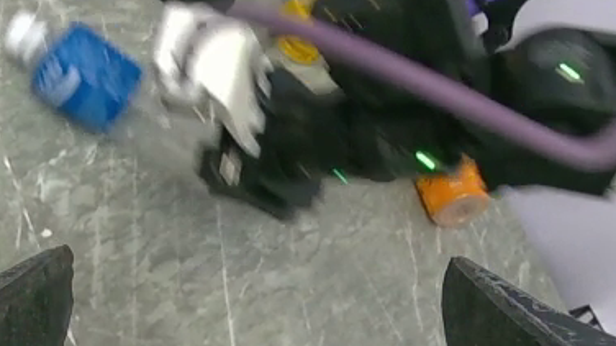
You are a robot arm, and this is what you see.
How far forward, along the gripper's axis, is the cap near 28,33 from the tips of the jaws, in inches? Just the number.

12.5

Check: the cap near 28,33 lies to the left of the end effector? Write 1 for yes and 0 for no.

1

